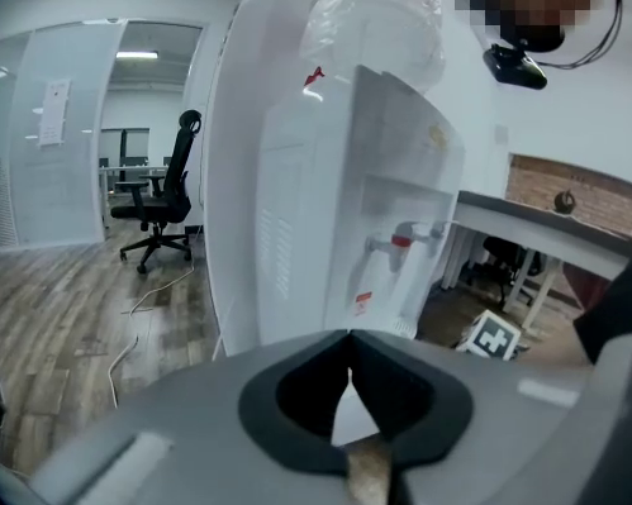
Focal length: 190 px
how far the spot at (511,186) from the dispenser @ (365,203)
around 2.43 m
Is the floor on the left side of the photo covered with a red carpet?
No, it has a wood-look surface.
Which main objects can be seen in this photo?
The photo shows a white water dispenser, a black office chair, desks, a white cable on the floor, a cube with a black-and-white marker, and part of a gripper.
Can you tell how far the dispenser @ (365,203) is from the camera?
around 0.17 m
Give me the direct distance from the spot at (492,117) to the spot at (485,271).
around 1.52 m
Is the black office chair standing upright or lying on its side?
The black office chair is standing upright.
